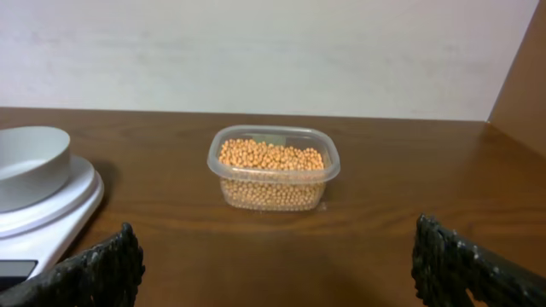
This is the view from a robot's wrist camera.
Input: which way to nudge the arm for the bowl located at <35, 150>, left or right
Answer in a sentence.
Output: The lateral correction needed for the bowl located at <35, 150> is to the left.
Input: my fingertips and the scale located at <40, 227>, less than 0.7 meters apart? Reply YES or NO.
Output: YES
Input: How far forward is the bowl located at <35, 150>, measured from the fingertips along where the gripper points? Answer in a sentence.
Output: In the gripper's forward direction, the gap from the tips to the bowl located at <35, 150> measures 0.238 meters.
